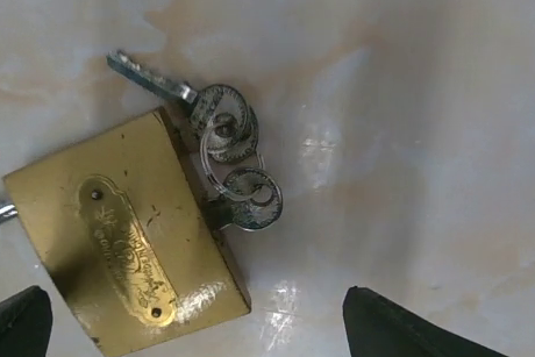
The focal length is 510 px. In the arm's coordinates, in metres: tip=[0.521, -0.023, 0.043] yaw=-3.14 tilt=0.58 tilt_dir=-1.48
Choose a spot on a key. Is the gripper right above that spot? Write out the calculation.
Key: pixel (214, 104)
Going straight down, the gripper lands at: (200, 292)
Offset right in the image ≈ 0.003 m
Offset up in the image ≈ 0.054 m
Image right, in the arm's axes = (cos(yaw), sin(yaw)) = (cos(-3.14), sin(-3.14)) = (-1.000, -0.002)
Image up, in the arm's axes = (-sin(yaw), cos(yaw)) = (0.002, -1.000)
Move = offset right · image right + offset up · image up = 0.003 · (-1.000, -0.002) + 0.054 · (0.002, -1.000) = (-0.003, -0.054) m
Target = tip + move = (0.521, -0.023) + (-0.003, -0.054) = (0.518, -0.077) m
Length of the move = √((-0.003)² + (-0.054)²) = 0.054 m
Lined up (within 0.02 m)? 0.054 ≥ 0.02, so no
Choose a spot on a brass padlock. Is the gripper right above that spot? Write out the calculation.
Brass padlock: pixel (121, 223)
Going straight down, the gripper lands at: (200, 292)
Offset right in the image ≈ -0.023 m
Offset up in the image ≈ 0.021 m
Image right, in the arm's axes = (cos(yaw), sin(yaw)) = (cos(-3.14), sin(-3.14)) = (-1.000, -0.002)
Image up, in the arm's axes = (-sin(yaw), cos(yaw)) = (0.002, -1.000)
Move = offset right · image right + offset up · image up = -0.023 · (-1.000, -0.002) + 0.021 · (0.002, -1.000) = (0.023, -0.021) m
Target = tip + move = (0.521, -0.023) + (0.023, -0.021) = (0.544, -0.044) m
Length of the move = √(0.023² + (-0.021)²) = 0.031 m
Lined up (within 0.02 m)? 0.031 ≥ 0.02, so no
